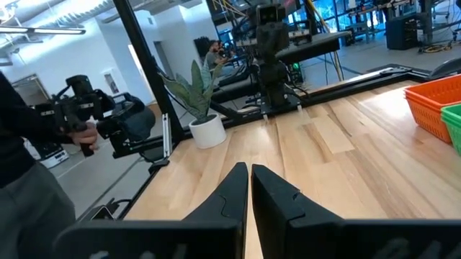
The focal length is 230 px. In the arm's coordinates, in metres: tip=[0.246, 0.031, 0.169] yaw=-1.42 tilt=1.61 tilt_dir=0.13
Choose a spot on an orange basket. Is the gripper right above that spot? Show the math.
Orange basket: at (426, 104)
Where the gripper would land: below the image
Error right in the image ≈ 0.288 m
Error up in the image ≈ 0.270 m
Image right, in the arm's axes = (cos(yaw), sin(yaw)) = (cos(-1.42), sin(-1.42)) = (0.150, -0.989)
Image up, in the arm's axes = (-sin(yaw), cos(yaw)) = (0.989, 0.150)
Move = error right * image right + error up * image up = 0.288 * (0.150, -0.989) + 0.270 * (0.989, 0.150) = (0.310, -0.244) m
Target = tip + move = (0.246, 0.031) + (0.310, -0.244) = (0.556, -0.213) m
Length of the move = sqrt(0.310^2 + (-0.244)^2) = 0.395 m
Lined up (within 0.02 m)? 0.395 >= 0.02, so no
